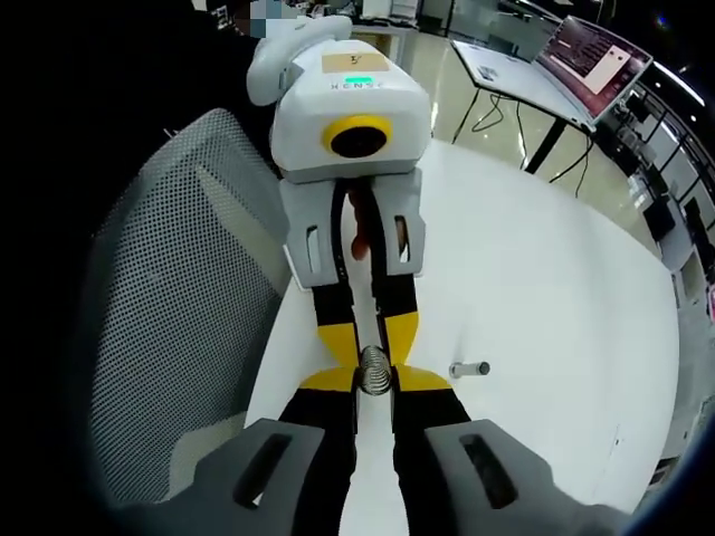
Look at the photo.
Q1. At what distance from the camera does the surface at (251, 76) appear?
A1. Approximately 6.5 cm.

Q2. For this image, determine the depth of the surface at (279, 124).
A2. 7.4 cm.

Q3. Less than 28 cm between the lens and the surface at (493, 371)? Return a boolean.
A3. True

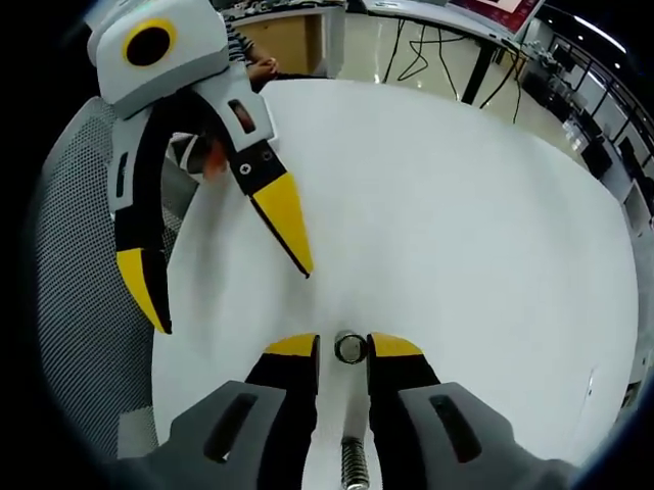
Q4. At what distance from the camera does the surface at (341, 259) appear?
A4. Approximately 16.3 cm.

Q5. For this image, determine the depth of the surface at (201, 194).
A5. 19.1 cm.

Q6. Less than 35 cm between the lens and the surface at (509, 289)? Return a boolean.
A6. True

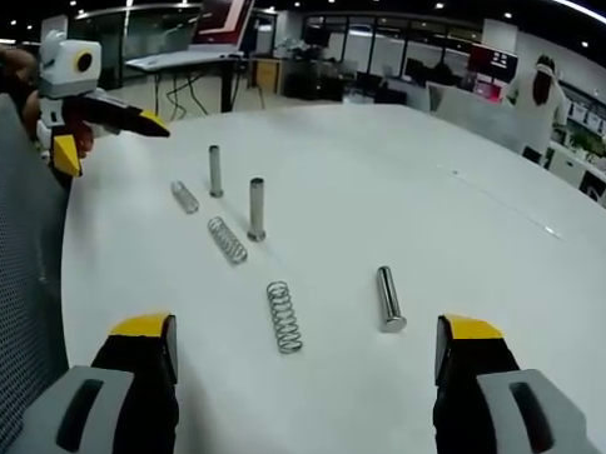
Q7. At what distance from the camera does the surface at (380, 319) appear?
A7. Approximately 18.4 cm.

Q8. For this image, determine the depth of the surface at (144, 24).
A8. 327.1 cm.

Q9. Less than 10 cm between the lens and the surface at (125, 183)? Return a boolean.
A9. False

